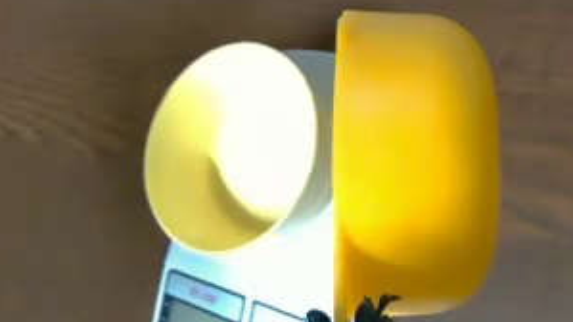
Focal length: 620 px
Distance of point <324, 215> from the lens? approx. 351 millimeters
Checking: how far is point <418, 79> from my camera right now? approx. 101 millimeters
what's the real distance point <73, 179> to point <428, 167> approx. 481 millimeters
